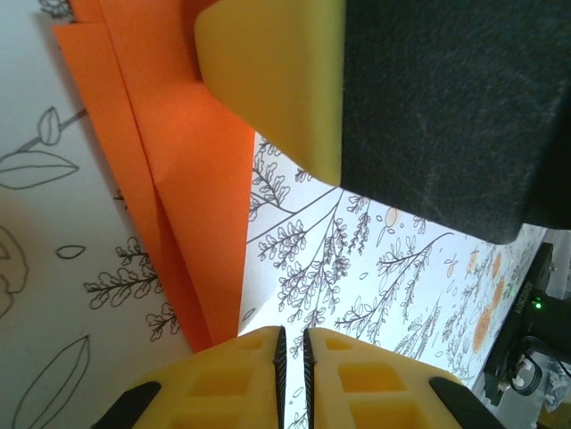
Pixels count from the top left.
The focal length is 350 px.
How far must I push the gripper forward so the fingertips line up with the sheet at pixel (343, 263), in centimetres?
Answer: 4.0
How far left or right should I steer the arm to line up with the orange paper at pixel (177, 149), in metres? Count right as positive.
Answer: -0.026
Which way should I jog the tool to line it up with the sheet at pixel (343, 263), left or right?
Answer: right
